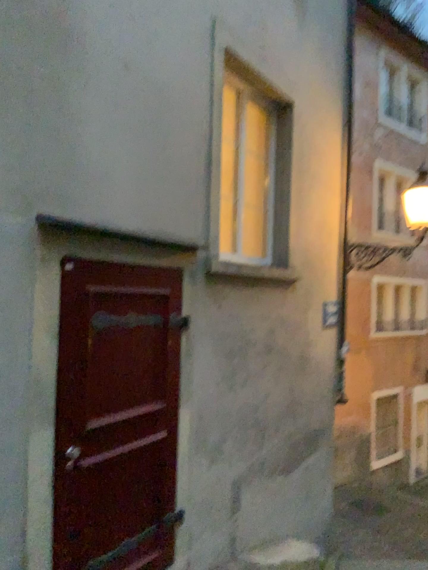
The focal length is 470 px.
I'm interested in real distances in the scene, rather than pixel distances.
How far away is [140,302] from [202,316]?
78 cm

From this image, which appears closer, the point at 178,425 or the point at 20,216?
the point at 20,216

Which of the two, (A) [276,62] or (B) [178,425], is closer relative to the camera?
(B) [178,425]

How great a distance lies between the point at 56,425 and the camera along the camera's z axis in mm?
2365

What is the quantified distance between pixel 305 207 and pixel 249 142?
2.74 feet

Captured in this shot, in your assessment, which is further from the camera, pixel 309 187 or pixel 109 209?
pixel 309 187

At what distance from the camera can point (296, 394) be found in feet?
15.0

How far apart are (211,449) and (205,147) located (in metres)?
2.29

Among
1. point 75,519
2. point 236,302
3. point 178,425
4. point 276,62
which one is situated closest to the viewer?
point 75,519

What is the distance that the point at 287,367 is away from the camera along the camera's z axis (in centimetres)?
442

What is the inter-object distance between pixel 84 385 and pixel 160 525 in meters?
1.12

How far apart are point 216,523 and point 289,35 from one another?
13.2 ft

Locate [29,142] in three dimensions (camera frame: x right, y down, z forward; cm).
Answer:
(-87, -64, 223)

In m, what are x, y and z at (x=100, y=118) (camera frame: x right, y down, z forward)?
(-0.62, -0.88, 2.60)

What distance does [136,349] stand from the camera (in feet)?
9.47

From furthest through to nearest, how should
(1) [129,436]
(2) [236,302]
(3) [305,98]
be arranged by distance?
(3) [305,98] → (2) [236,302] → (1) [129,436]

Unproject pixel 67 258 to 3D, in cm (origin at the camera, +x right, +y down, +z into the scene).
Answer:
(-75, -10, 242)

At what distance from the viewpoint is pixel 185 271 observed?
335 cm

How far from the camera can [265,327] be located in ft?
13.7

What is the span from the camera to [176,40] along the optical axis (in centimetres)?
324

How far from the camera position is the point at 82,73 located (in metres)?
2.49

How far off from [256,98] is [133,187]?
2269 mm

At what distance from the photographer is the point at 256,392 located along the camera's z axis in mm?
4082
